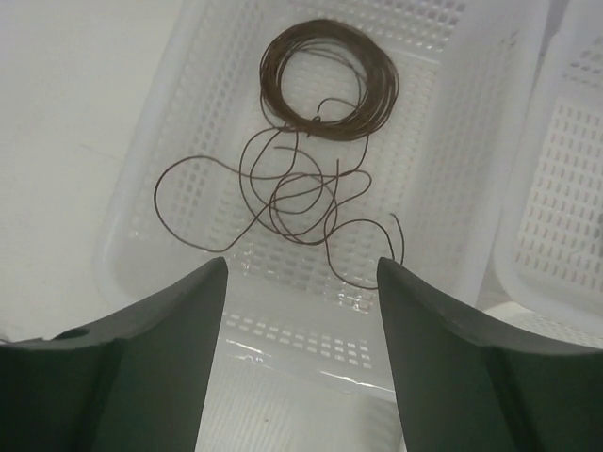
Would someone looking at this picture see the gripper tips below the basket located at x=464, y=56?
Yes.
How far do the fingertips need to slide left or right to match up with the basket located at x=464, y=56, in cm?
Looks like 15.4 cm to the right.
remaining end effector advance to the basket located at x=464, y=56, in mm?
265 mm in the pointing direction.
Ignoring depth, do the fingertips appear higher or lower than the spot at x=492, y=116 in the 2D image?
The fingertips are lower in the 2D image.
